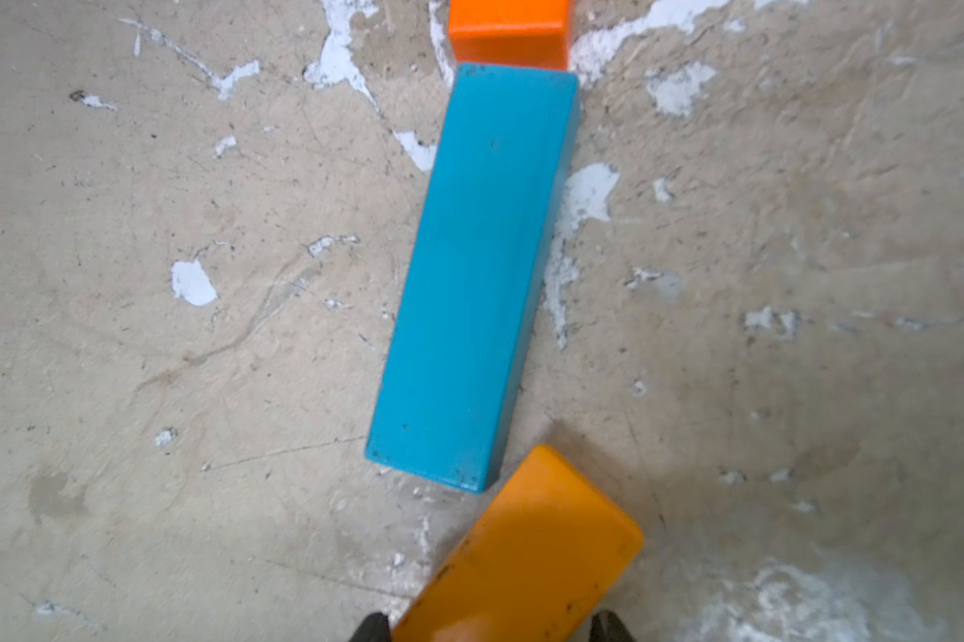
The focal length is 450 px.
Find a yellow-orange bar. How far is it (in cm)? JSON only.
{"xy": [542, 553], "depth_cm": 9.4}
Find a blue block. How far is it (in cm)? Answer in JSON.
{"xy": [458, 350], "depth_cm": 10.1}
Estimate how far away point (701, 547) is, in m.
0.102
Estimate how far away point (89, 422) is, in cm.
13.8
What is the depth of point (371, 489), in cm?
11.8
